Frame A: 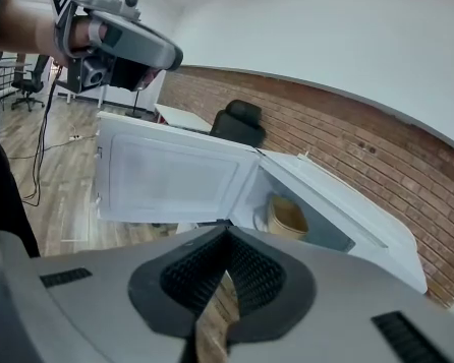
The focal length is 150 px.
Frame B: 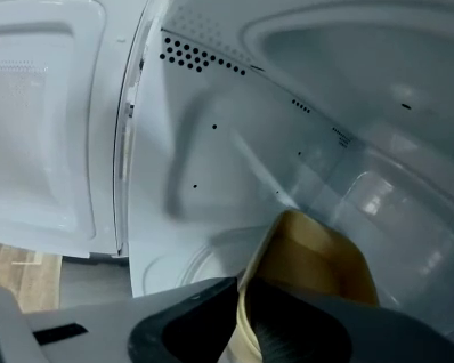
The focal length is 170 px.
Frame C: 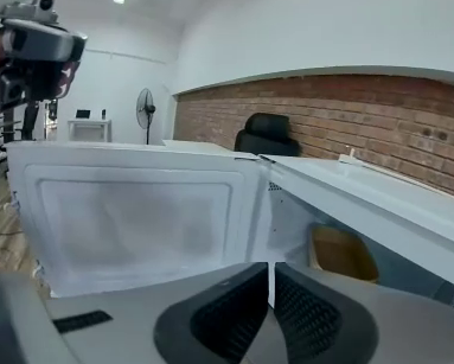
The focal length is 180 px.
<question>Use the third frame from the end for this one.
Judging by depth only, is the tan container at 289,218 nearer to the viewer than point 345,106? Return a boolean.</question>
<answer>true</answer>
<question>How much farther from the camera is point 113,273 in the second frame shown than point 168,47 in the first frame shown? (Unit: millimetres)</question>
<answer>61</answer>
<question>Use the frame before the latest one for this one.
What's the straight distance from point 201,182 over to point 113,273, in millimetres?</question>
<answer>142</answer>
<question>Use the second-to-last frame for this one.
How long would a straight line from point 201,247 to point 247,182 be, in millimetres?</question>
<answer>96</answer>
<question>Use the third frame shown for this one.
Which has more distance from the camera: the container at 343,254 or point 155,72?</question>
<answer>point 155,72</answer>
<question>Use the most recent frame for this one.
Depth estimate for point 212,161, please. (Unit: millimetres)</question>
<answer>243</answer>
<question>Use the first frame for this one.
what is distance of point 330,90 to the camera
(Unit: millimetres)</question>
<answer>707</answer>
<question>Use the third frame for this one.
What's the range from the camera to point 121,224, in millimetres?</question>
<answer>243</answer>
